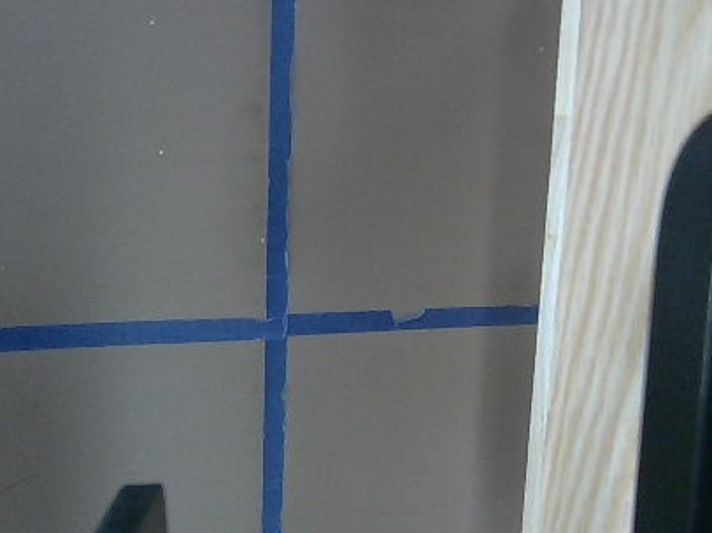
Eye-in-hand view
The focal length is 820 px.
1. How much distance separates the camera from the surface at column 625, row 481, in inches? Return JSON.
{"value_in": 7.4}
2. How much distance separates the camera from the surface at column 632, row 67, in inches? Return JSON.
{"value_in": 7.4}
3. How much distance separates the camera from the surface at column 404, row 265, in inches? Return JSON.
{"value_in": 14.6}
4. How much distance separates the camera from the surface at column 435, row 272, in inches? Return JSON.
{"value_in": 14.8}
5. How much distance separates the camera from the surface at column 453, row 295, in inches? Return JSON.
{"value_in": 15.0}
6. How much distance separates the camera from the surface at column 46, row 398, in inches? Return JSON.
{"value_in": 12.9}
